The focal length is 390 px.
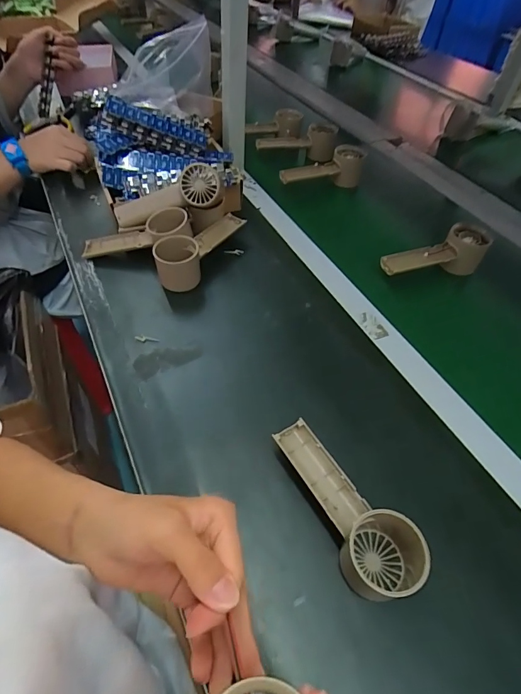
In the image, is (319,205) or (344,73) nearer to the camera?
(319,205)

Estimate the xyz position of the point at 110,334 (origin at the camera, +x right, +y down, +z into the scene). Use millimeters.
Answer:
(-183, -16, 469)

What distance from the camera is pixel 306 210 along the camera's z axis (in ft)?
2.542

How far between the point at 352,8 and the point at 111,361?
223.4cm

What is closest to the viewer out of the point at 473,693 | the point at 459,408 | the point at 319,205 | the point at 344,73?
the point at 473,693

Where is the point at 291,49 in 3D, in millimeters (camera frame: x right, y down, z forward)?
(115, -1098, 1423)

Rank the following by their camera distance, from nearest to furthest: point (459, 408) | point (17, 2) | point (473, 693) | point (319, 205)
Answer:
point (473, 693) → point (459, 408) → point (319, 205) → point (17, 2)

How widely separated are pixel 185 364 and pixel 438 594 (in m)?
0.323

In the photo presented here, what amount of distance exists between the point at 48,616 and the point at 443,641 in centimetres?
28.7

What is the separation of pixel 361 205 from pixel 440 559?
2.013ft

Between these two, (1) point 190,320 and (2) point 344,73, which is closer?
(1) point 190,320

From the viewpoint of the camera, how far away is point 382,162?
0.687 meters

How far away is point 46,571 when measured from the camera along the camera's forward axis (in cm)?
19.8

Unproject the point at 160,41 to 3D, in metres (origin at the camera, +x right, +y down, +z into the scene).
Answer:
(-0.170, -0.518, 0.654)

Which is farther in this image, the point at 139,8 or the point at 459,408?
the point at 139,8

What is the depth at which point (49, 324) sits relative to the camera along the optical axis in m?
0.875

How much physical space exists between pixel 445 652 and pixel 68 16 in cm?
166.5

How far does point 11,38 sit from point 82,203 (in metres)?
0.855

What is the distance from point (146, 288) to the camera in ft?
1.716

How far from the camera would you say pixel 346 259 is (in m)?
0.804

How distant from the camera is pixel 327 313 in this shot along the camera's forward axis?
1.631ft

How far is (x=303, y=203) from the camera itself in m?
0.763

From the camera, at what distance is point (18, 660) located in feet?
0.533
